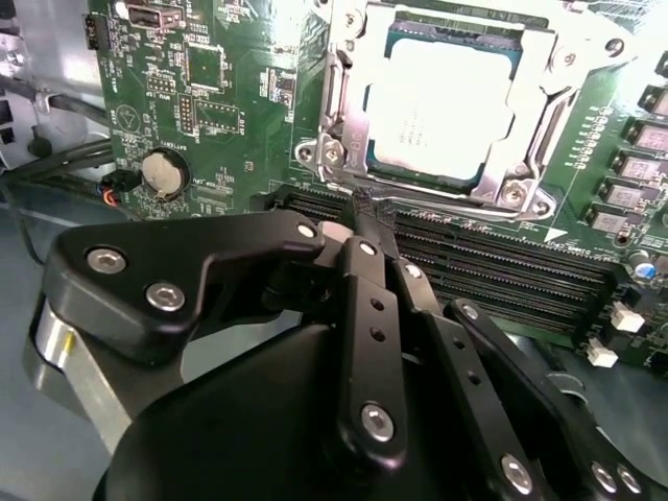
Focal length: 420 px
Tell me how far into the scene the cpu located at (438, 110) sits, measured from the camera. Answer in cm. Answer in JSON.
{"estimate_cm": 14.1}
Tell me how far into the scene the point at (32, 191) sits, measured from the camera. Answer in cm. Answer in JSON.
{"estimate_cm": 23.8}
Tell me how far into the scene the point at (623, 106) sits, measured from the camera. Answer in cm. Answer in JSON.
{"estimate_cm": 13.2}
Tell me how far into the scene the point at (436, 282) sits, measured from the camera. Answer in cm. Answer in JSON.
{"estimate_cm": 18.3}
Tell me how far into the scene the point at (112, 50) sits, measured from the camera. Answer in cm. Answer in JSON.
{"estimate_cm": 17.1}
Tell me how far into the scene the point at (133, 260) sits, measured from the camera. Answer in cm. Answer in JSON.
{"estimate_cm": 7.4}
